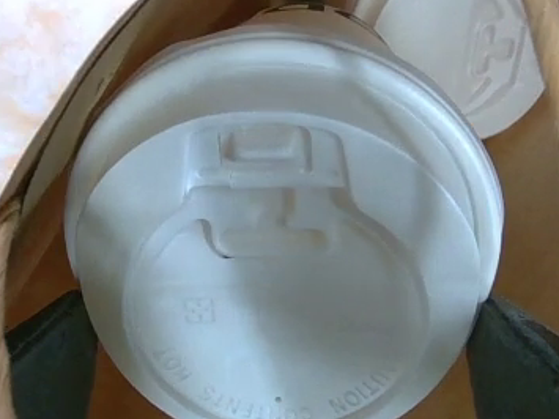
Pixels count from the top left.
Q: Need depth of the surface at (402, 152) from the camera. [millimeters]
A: 114mm
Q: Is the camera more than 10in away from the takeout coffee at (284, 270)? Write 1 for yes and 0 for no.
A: 0
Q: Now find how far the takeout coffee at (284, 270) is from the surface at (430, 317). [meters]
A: 0.029m
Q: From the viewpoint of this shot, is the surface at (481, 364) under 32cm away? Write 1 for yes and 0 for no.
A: 1
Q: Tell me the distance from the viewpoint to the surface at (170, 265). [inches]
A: 5.0in
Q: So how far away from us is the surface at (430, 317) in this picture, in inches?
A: 5.0in
